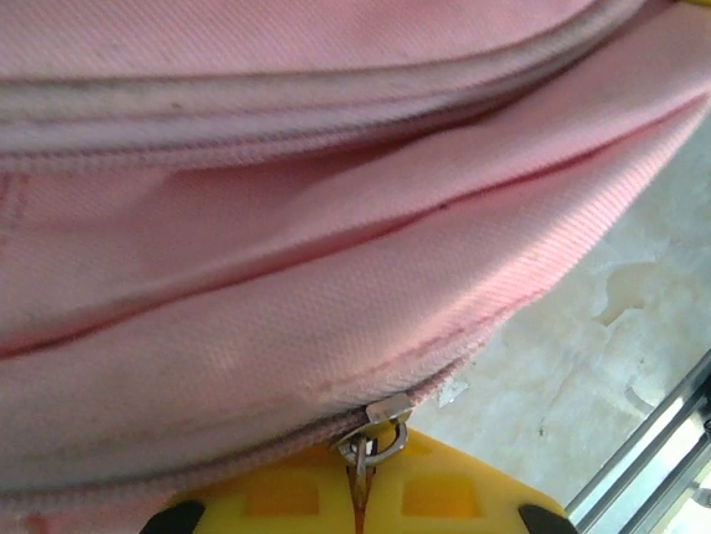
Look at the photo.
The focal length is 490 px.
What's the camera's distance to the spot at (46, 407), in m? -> 0.064 m.
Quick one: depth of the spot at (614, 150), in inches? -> Close to 3.1 in.
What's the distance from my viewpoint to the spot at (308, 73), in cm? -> That's 7.2 cm.
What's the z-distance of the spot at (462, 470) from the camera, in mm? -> About 73 mm from the camera.
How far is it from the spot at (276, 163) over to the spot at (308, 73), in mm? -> Just about 14 mm.
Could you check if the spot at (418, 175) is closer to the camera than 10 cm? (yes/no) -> yes
